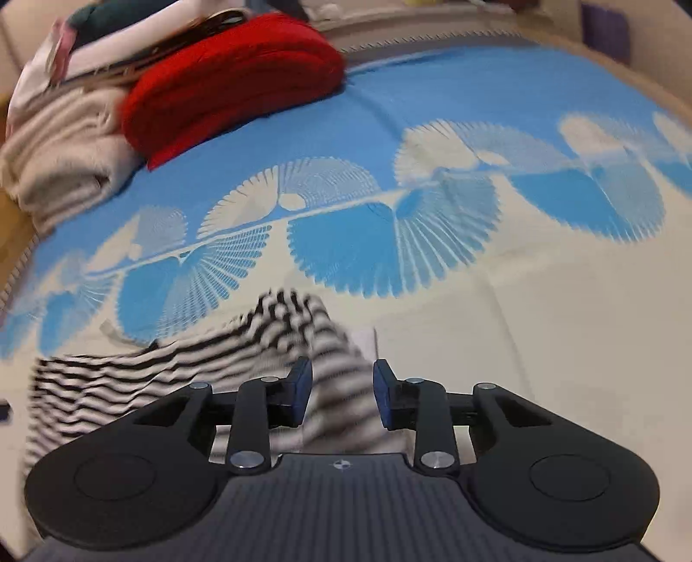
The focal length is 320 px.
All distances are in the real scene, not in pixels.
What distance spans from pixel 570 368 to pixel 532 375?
3.6 cm

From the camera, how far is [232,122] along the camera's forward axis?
691mm

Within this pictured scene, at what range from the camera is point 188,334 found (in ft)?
1.083

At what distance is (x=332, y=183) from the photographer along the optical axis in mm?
437

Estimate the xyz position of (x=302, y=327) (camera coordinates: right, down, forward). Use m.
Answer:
(-0.031, 0.029, 0.244)

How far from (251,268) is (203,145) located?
523mm

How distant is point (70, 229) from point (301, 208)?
2.653 ft

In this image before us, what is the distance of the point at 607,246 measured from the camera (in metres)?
0.263

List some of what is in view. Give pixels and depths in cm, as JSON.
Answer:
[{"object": "blue-and-cream fan-patterned bed cover", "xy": [540, 346], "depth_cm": 22.9}]

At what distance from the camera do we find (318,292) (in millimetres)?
324

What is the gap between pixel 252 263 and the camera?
378mm

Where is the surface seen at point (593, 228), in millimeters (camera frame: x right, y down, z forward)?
(280, -69, 281)

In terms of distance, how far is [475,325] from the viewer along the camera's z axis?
0.843ft

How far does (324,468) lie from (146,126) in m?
0.865

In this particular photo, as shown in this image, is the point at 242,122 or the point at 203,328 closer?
the point at 203,328

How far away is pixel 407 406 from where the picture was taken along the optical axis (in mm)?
88

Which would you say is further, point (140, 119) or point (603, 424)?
point (140, 119)

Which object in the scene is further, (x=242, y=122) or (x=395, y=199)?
(x=242, y=122)
